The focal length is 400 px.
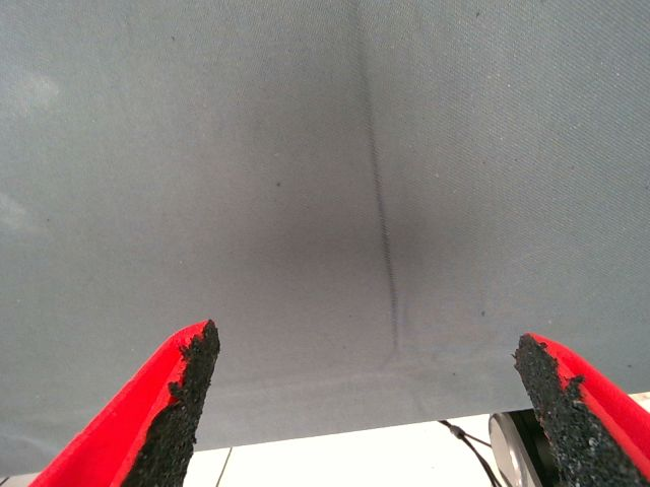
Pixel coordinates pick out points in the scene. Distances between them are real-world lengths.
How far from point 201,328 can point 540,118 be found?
0.531 feet

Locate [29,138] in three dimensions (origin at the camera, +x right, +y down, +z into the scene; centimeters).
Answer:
(-12.8, -4.6, 16.6)

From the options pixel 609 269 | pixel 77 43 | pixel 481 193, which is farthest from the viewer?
pixel 609 269

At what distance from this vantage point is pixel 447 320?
21.8cm

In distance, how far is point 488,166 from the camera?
0.18m

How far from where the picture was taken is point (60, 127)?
164 millimetres

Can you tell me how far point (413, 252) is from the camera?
0.646ft

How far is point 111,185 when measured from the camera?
0.18 m

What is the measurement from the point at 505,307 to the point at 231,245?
0.491 ft

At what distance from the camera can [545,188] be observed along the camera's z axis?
0.604ft

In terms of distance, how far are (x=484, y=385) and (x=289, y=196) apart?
0.17 metres

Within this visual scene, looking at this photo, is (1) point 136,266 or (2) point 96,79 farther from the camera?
(1) point 136,266

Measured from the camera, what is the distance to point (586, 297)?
214mm

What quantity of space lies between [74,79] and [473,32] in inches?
6.25

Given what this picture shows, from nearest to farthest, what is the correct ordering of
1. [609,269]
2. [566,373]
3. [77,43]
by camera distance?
[566,373] → [77,43] → [609,269]

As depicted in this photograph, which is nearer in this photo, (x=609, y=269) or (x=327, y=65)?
(x=327, y=65)

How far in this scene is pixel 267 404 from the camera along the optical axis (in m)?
0.24

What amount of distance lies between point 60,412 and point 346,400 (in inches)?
7.00

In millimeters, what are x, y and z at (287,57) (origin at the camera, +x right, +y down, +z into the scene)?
(-17, -75, 154)

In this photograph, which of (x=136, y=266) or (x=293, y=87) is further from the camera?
(x=136, y=266)

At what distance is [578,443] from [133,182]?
0.18m

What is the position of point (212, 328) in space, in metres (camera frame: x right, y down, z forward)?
(-0.028, 0.019, 0.092)

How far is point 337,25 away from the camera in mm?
150
